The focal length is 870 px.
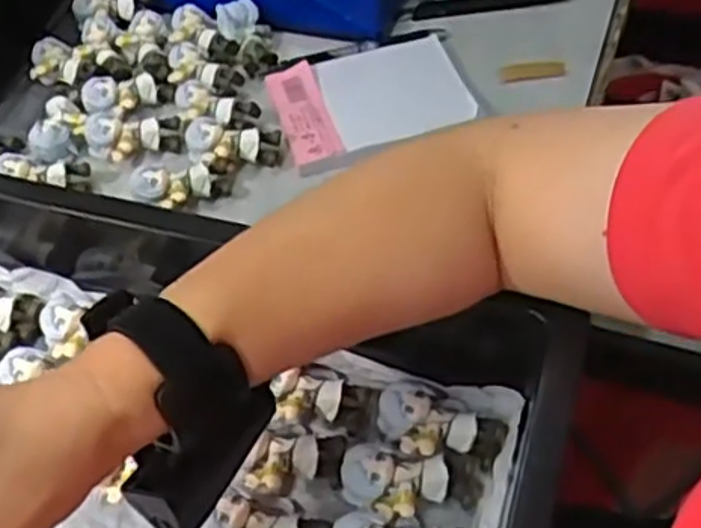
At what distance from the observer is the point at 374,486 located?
39.9 cm

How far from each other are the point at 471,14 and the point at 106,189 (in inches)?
10.16

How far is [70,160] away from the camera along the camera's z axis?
1.807 ft

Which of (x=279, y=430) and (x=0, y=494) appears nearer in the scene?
(x=0, y=494)

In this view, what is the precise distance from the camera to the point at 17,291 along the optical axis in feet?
1.580

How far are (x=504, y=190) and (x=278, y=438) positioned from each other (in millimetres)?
162

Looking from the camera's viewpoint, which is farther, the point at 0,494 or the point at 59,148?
the point at 59,148

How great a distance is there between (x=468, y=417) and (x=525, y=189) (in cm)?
12.8

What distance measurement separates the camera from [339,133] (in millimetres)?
529

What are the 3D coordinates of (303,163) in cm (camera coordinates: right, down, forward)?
(-2.8, -6.1, 52.6)

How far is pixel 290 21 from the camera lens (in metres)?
0.574

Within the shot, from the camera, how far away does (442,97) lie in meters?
0.541

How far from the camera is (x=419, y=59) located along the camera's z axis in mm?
555

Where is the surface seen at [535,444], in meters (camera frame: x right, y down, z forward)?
(0.073, 0.071, 0.341)

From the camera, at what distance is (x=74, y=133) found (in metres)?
0.548

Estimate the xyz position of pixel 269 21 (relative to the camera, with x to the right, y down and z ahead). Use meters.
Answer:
(-0.055, -0.163, 0.584)

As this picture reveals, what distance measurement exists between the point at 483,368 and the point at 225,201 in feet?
0.631

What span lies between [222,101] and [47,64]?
0.130 meters

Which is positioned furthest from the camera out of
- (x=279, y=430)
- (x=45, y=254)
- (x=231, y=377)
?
(x=45, y=254)

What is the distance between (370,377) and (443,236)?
0.118 meters

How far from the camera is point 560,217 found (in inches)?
13.23

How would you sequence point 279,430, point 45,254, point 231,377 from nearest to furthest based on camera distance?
point 231,377, point 279,430, point 45,254

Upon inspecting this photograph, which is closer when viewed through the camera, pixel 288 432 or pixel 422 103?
pixel 288 432
